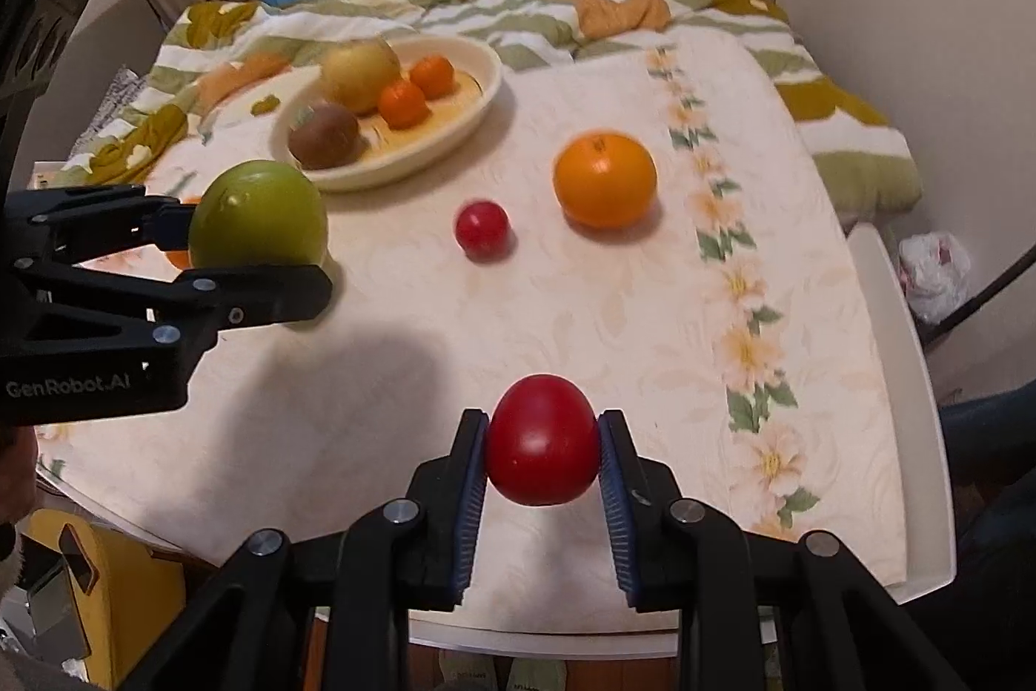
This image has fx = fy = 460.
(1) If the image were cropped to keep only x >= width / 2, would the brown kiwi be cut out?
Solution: yes
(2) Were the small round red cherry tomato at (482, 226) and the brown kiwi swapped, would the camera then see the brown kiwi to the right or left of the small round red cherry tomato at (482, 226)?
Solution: right
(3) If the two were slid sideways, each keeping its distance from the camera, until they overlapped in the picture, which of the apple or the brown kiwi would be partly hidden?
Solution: the brown kiwi
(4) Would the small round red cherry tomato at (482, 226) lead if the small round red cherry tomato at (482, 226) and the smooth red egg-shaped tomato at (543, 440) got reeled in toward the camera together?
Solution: no
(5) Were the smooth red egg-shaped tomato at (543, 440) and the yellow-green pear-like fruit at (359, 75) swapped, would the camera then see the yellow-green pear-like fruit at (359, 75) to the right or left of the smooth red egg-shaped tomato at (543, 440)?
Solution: right
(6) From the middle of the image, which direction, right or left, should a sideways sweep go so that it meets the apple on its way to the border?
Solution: left
